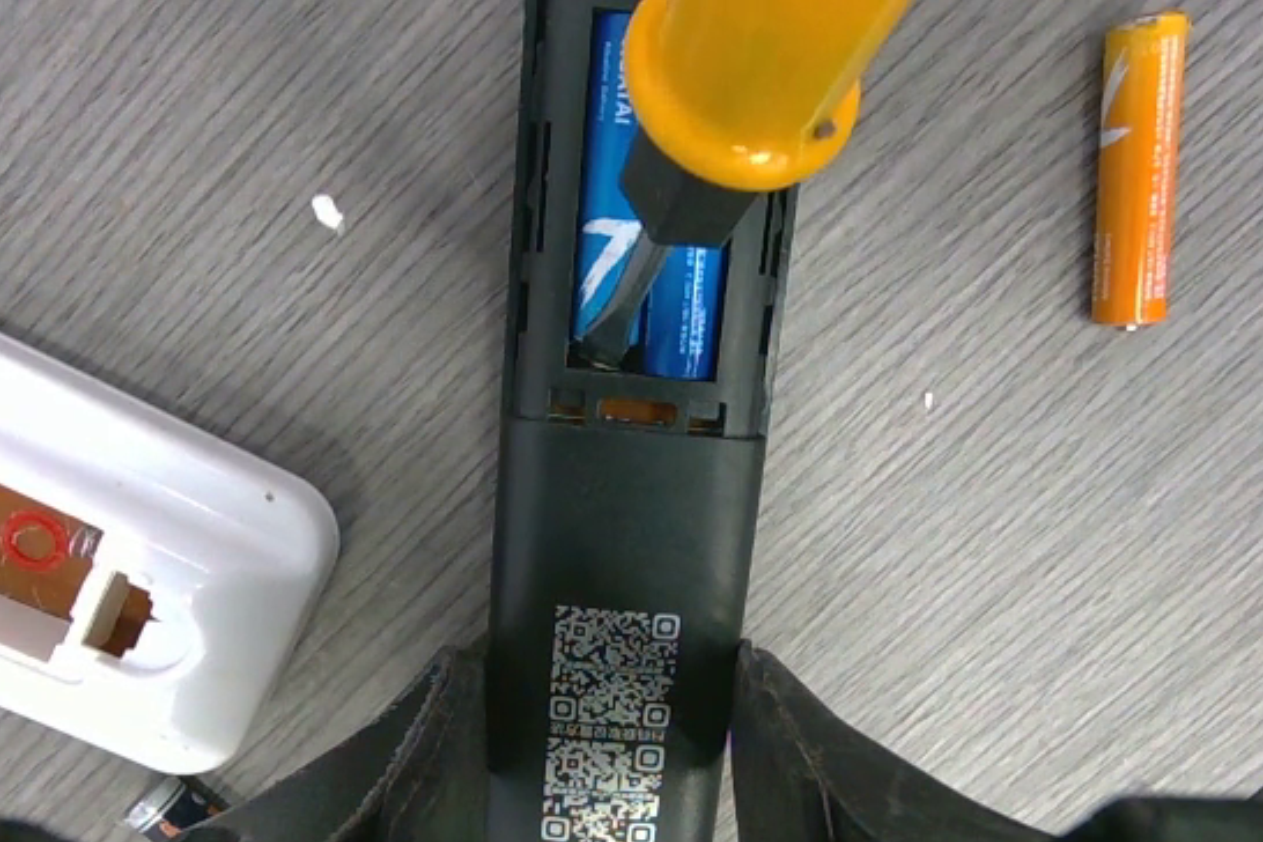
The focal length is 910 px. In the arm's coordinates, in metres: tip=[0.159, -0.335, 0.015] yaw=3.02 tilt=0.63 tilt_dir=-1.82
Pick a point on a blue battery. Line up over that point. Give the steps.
Blue battery: at (704, 322)
Spot straight below the gripper: (611, 669)
Offset right in the image ≈ 0.012 m
Offset up in the image ≈ 0.055 m
Image right, in the arm's axes = (cos(yaw), sin(yaw)) = (cos(3.02), sin(3.02)) = (-0.993, 0.121)
Image up, in the arm's axes = (-sin(yaw), cos(yaw)) = (-0.121, -0.993)
Move = offset right * image right + offset up * image up = 0.012 * (-0.993, 0.121) + 0.055 * (-0.121, -0.993) = (-0.019, -0.053) m
Goal = tip + move = (0.159, -0.335) + (-0.019, -0.053) = (0.140, -0.388) m
Distance to move = sqrt((-0.019)^2 + (-0.053)^2) = 0.056 m
Lined up before moving (within 0.02 m)? 0.056 >= 0.02, so no
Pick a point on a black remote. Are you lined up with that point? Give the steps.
Black remote: at (611, 530)
Spot straight below the gripper: (611, 669)
Offset right in the image ≈ -0.001 m
Offset up in the image ≈ 0.025 m
Image right, in the arm's axes = (cos(yaw), sin(yaw)) = (cos(3.02), sin(3.02)) = (-0.993, 0.121)
Image up, in the arm's axes = (-sin(yaw), cos(yaw)) = (-0.121, -0.993)
Move = offset right * image right + offset up * image up = -0.001 * (-0.993, 0.121) + 0.025 * (-0.121, -0.993) = (-0.002, -0.025) m
Goal = tip + move = (0.159, -0.335) + (-0.002, -0.025) = (0.157, -0.360) m
Distance to move = sqrt((-0.002)^2 + (-0.025)^2) = 0.025 m
Lined up (within 0.02 m)? 0.025 >= 0.02, so no
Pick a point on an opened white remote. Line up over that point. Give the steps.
Opened white remote: at (98, 565)
Spot straight below the gripper: (611, 669)
Offset right in the image ≈ -0.070 m
Offset up in the image ≈ 0.024 m
Image right, in the arm's axes = (cos(yaw), sin(yaw)) = (cos(3.02), sin(3.02)) = (-0.993, 0.121)
Image up, in the arm's axes = (-sin(yaw), cos(yaw)) = (-0.121, -0.993)
Move = offset right * image right + offset up * image up = -0.070 * (-0.993, 0.121) + 0.024 * (-0.121, -0.993) = (0.067, -0.032) m
Goal = tip + move = (0.159, -0.335) + (0.067, -0.032) = (0.226, -0.367) m
Distance to move = sqrt(0.067^2 + (-0.032)^2) = 0.074 m
Lined up before moving (within 0.02 m)? 0.074 >= 0.02, so no
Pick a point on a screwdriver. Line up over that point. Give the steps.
Screwdriver: at (757, 82)
Spot straight below the gripper: (611, 669)
Offset right in the image ≈ 0.004 m
Offset up in the image ≈ 0.071 m
Image right, in the arm's axes = (cos(yaw), sin(yaw)) = (cos(3.02), sin(3.02)) = (-0.993, 0.121)
Image up, in the arm's axes = (-sin(yaw), cos(yaw)) = (-0.121, -0.993)
Move = offset right * image right + offset up * image up = 0.004 * (-0.993, 0.121) + 0.071 * (-0.121, -0.993) = (-0.013, -0.070) m
Goal = tip + move = (0.159, -0.335) + (-0.013, -0.070) = (0.146, -0.405) m
Distance to move = sqrt((-0.013)^2 + (-0.070)^2) = 0.071 m
Lined up before moving (within 0.02 m)? 0.071 >= 0.02, so no
